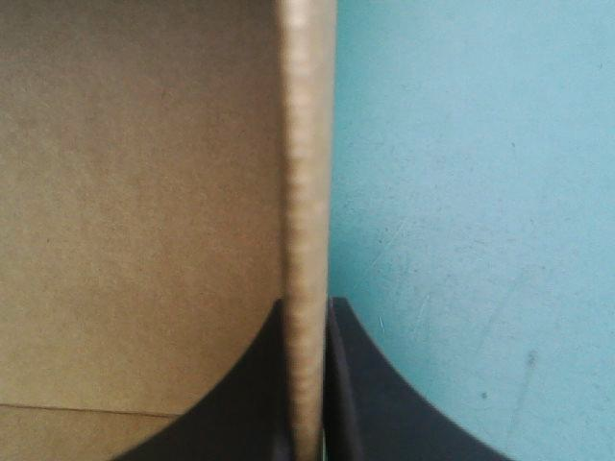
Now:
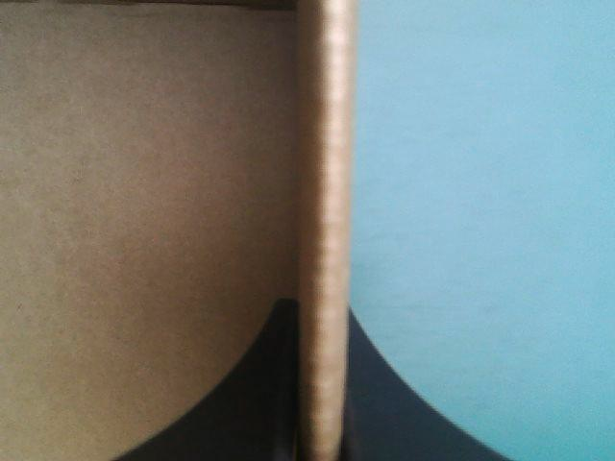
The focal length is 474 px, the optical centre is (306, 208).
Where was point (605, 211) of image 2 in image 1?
out of view
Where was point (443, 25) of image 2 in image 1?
out of view
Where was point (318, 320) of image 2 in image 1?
moved
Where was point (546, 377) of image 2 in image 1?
out of view
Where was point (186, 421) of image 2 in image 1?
on the gripper
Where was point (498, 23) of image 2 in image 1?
out of view
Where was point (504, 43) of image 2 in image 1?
out of view
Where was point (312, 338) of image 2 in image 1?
on the gripper
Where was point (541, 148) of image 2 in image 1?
out of view
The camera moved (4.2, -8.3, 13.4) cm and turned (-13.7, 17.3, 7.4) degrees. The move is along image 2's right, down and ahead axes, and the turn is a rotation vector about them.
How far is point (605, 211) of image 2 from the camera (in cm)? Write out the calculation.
Same point in image 1: out of view, so can't triangulate
Depth by eye ≈ 21.4 cm
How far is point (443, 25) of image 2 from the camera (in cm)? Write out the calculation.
Same point in image 1: out of view, so can't triangulate
Depth by eye ≈ 20.6 cm
